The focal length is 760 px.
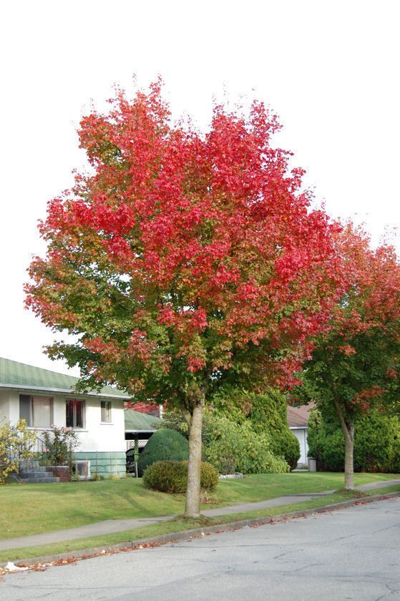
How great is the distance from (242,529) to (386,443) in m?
25.6

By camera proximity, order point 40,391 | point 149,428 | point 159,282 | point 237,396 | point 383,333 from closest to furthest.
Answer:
point 159,282 → point 237,396 → point 383,333 → point 40,391 → point 149,428

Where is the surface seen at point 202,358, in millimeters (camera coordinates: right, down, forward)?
(45, 1215, 15805)

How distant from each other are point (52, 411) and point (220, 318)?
1612cm

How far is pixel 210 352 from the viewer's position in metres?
16.4

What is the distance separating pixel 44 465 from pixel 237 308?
1599 centimetres

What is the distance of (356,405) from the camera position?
87.1 feet

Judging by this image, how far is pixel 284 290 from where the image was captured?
640 inches

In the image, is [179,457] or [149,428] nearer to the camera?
[179,457]

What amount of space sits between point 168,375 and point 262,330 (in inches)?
97.6

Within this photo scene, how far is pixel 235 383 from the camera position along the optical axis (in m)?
18.5

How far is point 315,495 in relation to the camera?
2602cm

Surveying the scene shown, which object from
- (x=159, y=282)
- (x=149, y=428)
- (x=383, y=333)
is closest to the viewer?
(x=159, y=282)

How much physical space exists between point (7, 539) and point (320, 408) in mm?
15184

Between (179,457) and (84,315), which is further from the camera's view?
(179,457)

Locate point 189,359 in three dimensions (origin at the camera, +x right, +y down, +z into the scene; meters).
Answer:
(-0.20, 1.21, 15.50)

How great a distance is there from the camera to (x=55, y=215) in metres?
16.7

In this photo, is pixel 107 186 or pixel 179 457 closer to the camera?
pixel 107 186

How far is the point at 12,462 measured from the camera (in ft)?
87.6

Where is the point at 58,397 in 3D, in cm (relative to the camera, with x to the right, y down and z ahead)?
(-591, 404, 3164)

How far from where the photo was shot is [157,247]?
52.9 ft

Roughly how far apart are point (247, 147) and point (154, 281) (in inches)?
151

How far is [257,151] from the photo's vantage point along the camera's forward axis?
1738cm
